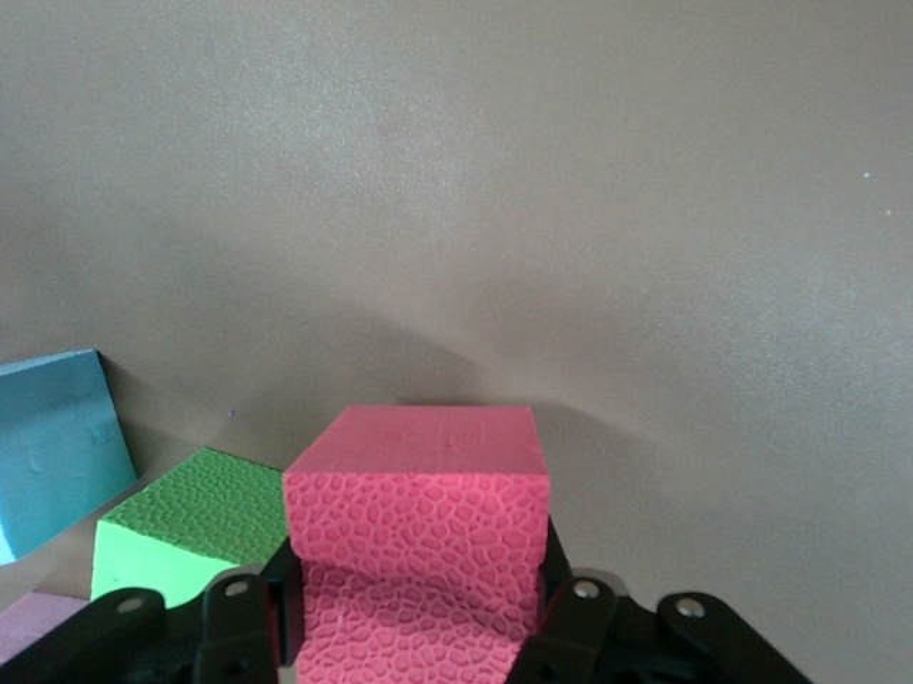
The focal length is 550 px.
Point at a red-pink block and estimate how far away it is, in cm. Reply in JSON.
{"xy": [417, 502], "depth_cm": 12.6}
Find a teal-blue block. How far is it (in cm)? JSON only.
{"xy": [64, 459], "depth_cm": 20.2}
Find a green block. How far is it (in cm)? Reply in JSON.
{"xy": [210, 519], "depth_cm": 18.7}
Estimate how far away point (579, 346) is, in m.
0.202
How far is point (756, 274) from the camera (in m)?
0.190
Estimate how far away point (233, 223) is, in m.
0.206
